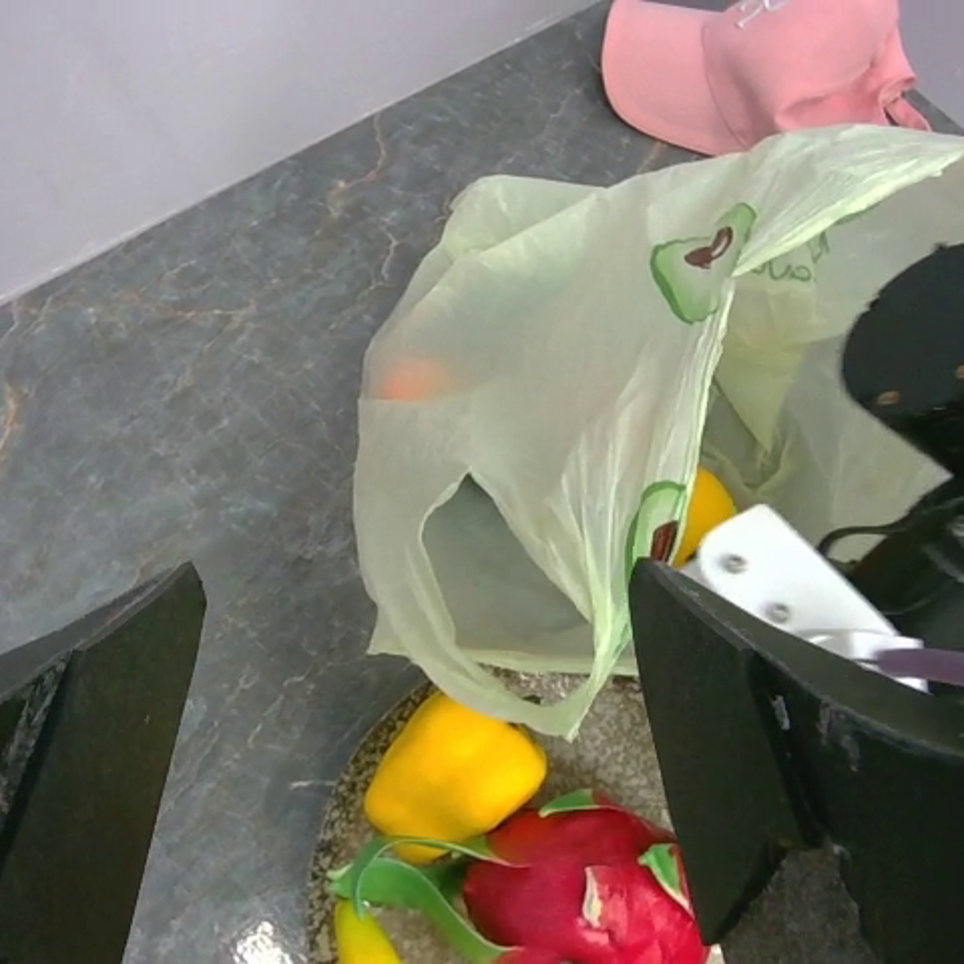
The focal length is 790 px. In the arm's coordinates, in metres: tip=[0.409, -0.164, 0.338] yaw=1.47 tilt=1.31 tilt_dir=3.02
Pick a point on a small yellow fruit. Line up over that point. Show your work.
Small yellow fruit: pixel (364, 928)
Where the gripper would land: (392, 741)
Gap right in the image ≈ -0.012 m
Gap up in the image ≈ -0.082 m
Image right, in the arm's axes = (cos(yaw), sin(yaw)) = (cos(1.47), sin(1.47)) = (0.101, 0.995)
Image up, in the arm's axes = (-sin(yaw), cos(yaw)) = (-0.995, 0.101)
Move = gap right · image right + gap up · image up = -0.012 · (0.101, 0.995) + (-0.082) · (-0.995, 0.101) = (0.080, -0.020) m
Target = tip + move = (0.409, -0.164) + (0.080, -0.020) = (0.489, -0.184) m
Distance to move = √(0.080² + (-0.020)²) = 0.082 m
Already lined up (within 0.02 m)? 0.082 ≥ 0.02, so no
